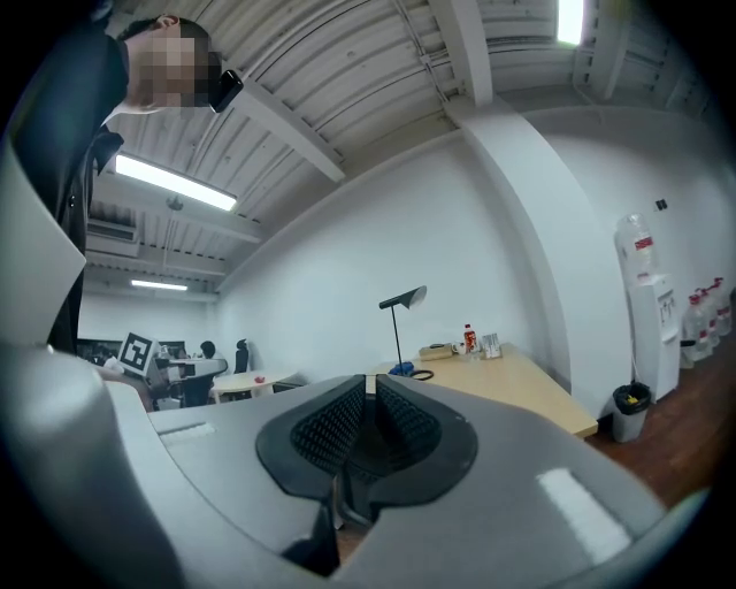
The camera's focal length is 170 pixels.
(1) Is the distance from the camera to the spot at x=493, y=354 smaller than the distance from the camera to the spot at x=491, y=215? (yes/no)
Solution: yes
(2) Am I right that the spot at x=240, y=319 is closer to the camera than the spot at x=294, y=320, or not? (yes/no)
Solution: no
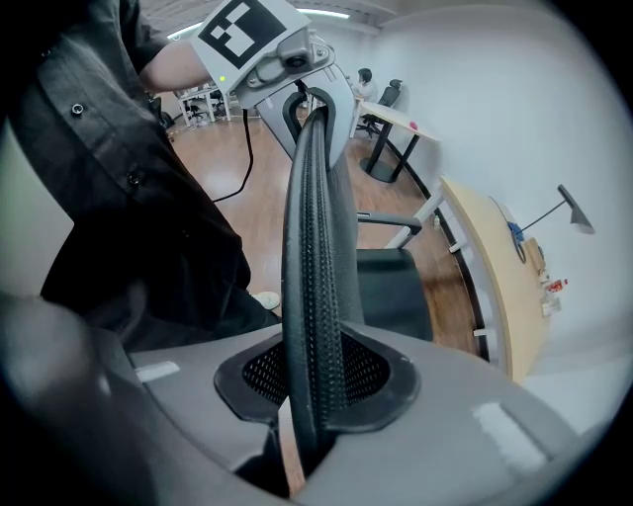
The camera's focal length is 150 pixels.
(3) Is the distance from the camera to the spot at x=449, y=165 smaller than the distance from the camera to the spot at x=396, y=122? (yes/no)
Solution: no
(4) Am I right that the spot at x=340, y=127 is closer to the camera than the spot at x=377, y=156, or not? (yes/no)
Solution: yes
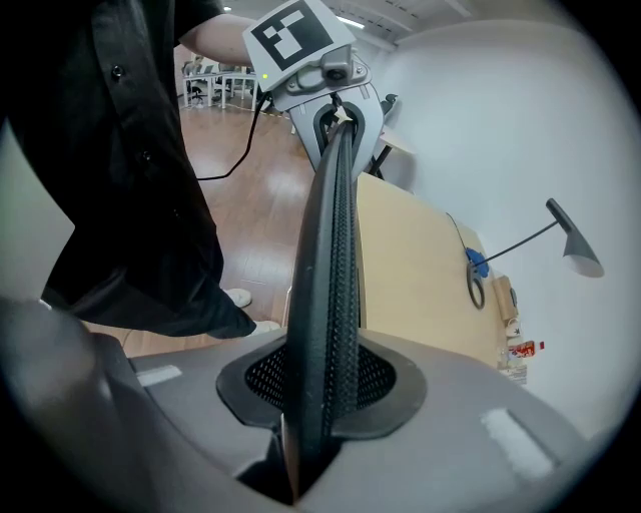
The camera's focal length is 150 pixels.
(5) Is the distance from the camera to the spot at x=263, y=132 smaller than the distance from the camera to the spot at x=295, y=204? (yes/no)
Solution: no
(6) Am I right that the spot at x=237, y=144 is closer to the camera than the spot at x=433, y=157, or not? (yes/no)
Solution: no
